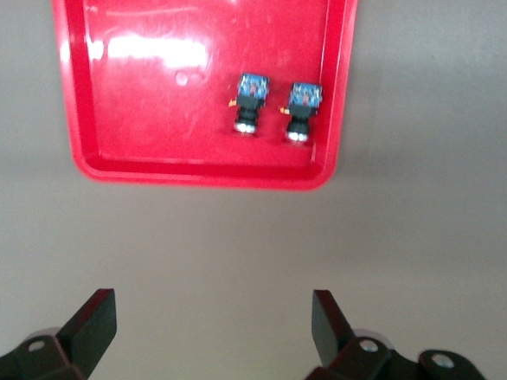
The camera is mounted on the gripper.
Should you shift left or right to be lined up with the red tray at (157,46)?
Left.

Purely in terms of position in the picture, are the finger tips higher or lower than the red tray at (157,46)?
Lower.

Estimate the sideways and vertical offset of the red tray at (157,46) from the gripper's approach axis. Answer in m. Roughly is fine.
0.08 m left, 0.21 m up.

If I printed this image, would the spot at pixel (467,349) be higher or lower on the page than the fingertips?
Lower.

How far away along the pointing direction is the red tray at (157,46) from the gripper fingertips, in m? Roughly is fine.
Approximately 0.26 m.

